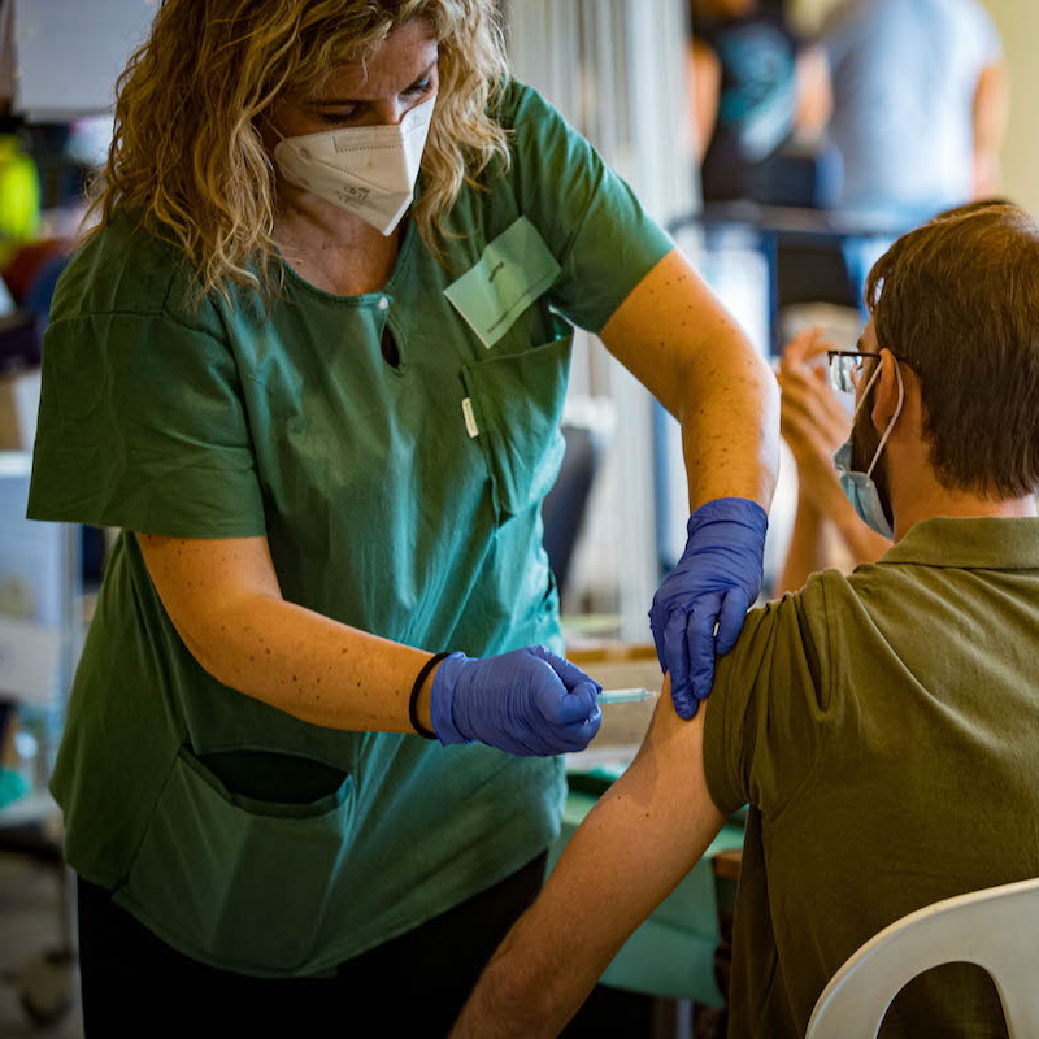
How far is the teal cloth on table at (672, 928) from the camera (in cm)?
354.0
